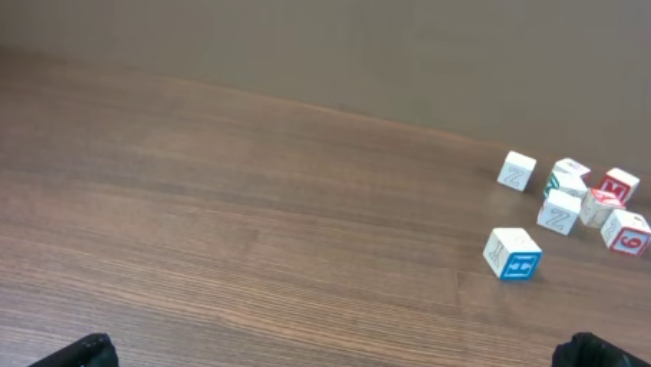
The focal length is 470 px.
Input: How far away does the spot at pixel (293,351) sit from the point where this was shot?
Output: Roughly 28.5 centimeters from the viewpoint.
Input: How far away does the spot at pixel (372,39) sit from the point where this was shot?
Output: Roughly 56.5 centimeters from the viewpoint.
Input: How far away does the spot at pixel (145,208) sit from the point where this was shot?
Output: Roughly 38.3 centimeters from the viewpoint.
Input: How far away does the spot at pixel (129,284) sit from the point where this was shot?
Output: Roughly 31.2 centimeters from the viewpoint.
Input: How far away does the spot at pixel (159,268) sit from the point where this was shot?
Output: Roughly 32.9 centimeters from the viewpoint.
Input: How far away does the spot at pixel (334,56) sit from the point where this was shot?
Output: Roughly 58.3 centimeters from the viewpoint.
